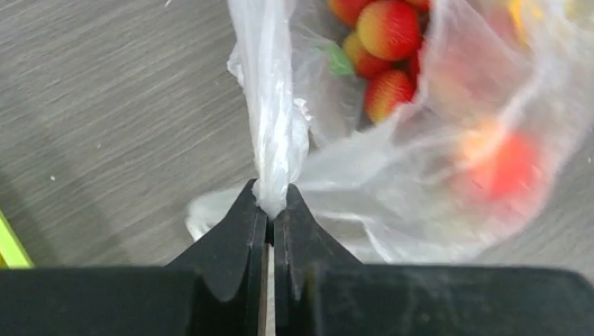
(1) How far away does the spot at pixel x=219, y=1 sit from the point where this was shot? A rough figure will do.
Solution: around 14 in
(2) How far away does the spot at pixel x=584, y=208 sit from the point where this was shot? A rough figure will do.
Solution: around 14 in
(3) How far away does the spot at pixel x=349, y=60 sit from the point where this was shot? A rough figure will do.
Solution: around 13 in
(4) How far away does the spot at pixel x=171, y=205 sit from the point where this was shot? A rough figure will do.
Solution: around 13 in
